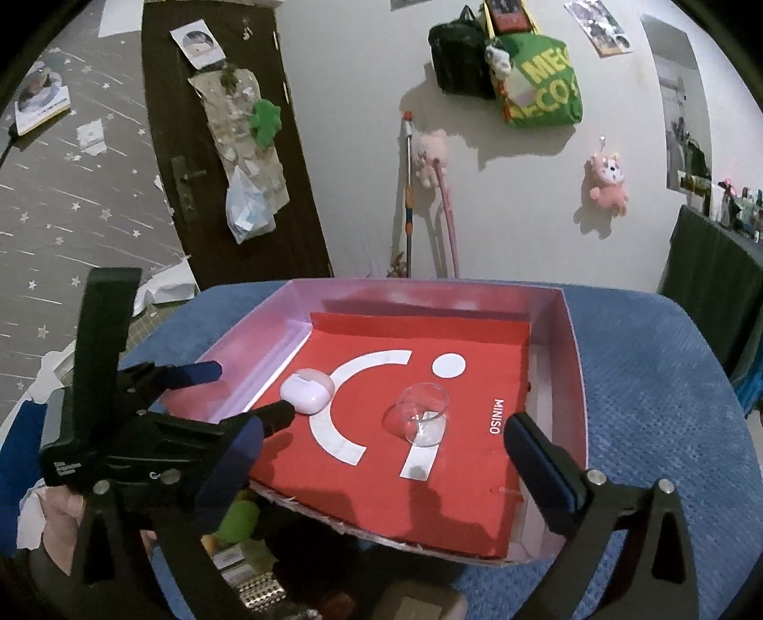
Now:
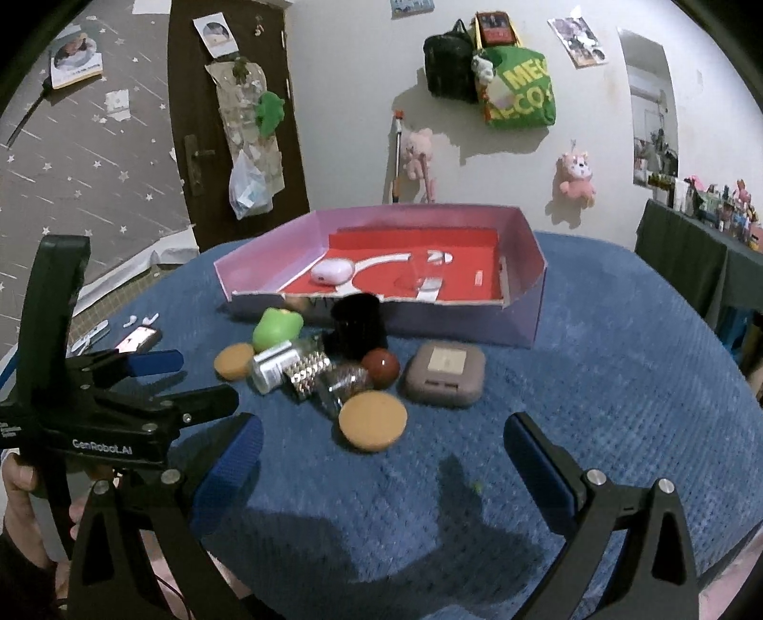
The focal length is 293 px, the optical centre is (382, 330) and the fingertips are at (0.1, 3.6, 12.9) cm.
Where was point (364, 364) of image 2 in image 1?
[318, 608]
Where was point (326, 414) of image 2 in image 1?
out of view
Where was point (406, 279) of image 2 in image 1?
[398, 415]
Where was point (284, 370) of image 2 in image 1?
[238, 589]
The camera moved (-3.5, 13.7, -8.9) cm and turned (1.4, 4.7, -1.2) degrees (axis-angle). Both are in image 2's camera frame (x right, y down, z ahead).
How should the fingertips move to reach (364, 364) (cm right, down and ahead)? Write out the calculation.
Same point in image 1: (318, 608)
Lens distortion: too large to triangulate
Depth by eye ~ 19.0 cm
Right of the camera = (x - centre x) * depth / focal length = (364 - 382) * 19.0 / 293 = -1.2 cm
Down from the camera = (y - centre y) * depth / focal length = (364 - 330) * 19.0 / 293 = 2.2 cm
Offset = (right, down, depth) - fingertips = (-1.2, 2.2, 19.0) - (0.1, 3.6, 12.9) = (-1.3, -1.4, 6.1) cm
Between the fingers? no
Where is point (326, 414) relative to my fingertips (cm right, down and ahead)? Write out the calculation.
Same point in image 1: out of view, so can't triangulate
Depth by eye ~ 18.3 cm
Right of the camera ~ -3.7 cm
Down from the camera ~ 5.4 cm
Offset = (right, down, depth) - fingertips = (-3.7, 5.4, 18.3) - (0.1, 3.6, 12.9) = (-3.8, 1.8, 5.4) cm
Between the fingers? no
